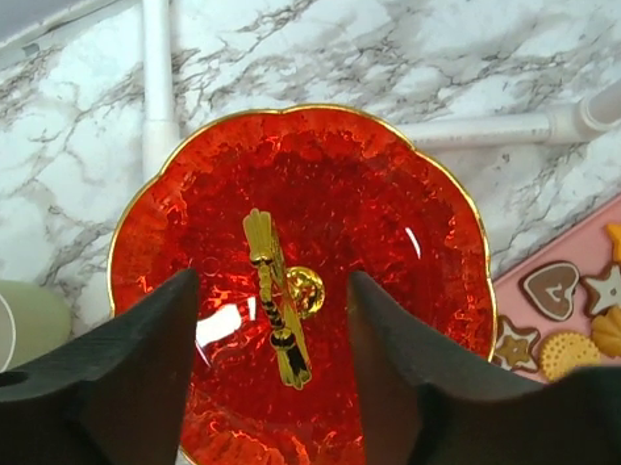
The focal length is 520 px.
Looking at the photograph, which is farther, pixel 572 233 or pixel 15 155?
pixel 15 155

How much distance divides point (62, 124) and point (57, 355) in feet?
1.513

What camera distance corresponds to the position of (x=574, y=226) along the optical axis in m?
0.436

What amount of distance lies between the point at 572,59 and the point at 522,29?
0.169 ft

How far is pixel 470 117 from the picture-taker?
44.0 cm

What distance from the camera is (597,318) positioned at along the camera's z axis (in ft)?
1.405

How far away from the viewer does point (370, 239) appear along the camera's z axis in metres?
0.231

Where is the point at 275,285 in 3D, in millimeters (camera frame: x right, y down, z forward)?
(-11, 16, 161)

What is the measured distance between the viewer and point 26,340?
379 mm

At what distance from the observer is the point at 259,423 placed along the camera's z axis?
8.72 inches

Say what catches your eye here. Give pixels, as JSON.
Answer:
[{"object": "gold finial", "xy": [278, 314]}]

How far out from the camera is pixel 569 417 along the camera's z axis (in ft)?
0.118

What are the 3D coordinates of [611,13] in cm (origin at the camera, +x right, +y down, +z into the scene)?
(27.0, -19.7, 46.0)

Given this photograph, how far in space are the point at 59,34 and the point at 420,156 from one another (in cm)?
43.9

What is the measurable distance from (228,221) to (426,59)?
31.8 centimetres

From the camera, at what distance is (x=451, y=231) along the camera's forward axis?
218 mm

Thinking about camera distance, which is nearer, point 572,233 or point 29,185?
point 572,233

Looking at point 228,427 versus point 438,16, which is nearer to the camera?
point 228,427
